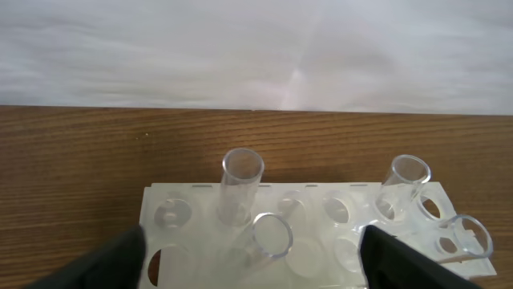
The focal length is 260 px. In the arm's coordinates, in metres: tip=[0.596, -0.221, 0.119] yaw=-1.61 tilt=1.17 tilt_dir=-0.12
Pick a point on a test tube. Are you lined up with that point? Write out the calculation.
Test tube: pixel (232, 203)
Going straight down, the gripper lands at: (238, 267)
Error right in the image ≈ -0.007 m
Error up in the image ≈ 0.027 m
Image right, in the arm's axes = (cos(yaw), sin(yaw)) = (cos(-1.61), sin(-1.61)) = (-0.039, -0.999)
Image up, in the arm's axes = (-sin(yaw), cos(yaw)) = (0.999, -0.039)
Move = error right · image right + error up · image up = -0.007 · (-0.039, -0.999) + 0.027 · (0.999, -0.039) = (0.027, 0.006) m
Target = tip + move = (0.596, -0.221) + (0.027, 0.006) = (0.623, -0.215) m
Distance to move = √(0.027² + 0.006²) = 0.028 m
Lined up (within 0.02 m)? 0.028 ≥ 0.02, so no
